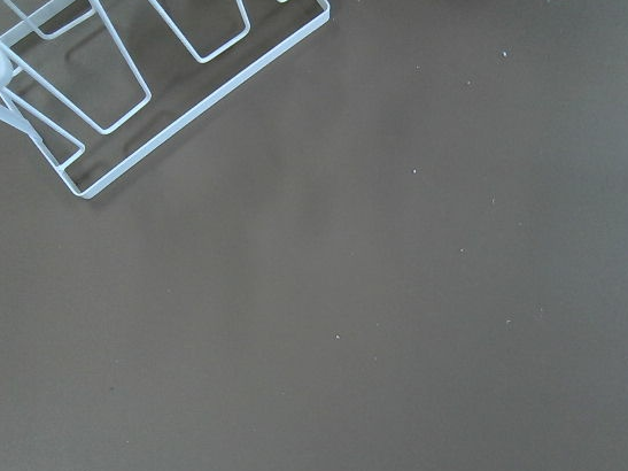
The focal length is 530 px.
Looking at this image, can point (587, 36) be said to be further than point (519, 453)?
Yes

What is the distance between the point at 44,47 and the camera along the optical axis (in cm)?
39.9

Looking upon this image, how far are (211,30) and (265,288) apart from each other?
0.641 ft

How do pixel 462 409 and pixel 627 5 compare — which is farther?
pixel 627 5

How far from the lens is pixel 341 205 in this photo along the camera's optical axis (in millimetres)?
388

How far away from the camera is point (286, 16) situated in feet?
1.314

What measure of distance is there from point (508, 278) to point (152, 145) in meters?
0.274

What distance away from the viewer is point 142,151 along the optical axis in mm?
388

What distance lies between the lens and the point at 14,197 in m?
0.390

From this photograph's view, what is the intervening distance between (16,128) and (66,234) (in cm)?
9.0

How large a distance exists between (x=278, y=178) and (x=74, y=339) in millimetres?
186

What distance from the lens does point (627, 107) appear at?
15.53 inches

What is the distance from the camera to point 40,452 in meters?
0.372

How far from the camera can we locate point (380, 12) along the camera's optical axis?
15.82 inches

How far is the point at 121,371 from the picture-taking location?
0.377 metres

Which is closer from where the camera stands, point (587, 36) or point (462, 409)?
point (462, 409)

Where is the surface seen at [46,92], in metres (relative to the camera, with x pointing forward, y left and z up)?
(0.396, 0.197, 0.105)

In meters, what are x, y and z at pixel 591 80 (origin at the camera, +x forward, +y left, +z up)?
(0.396, -0.205, 0.114)

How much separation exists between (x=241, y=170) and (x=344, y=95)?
0.094 metres

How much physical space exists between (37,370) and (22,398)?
0.072 feet

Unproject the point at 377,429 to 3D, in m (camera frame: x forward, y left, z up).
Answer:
(0.373, -0.045, -0.137)
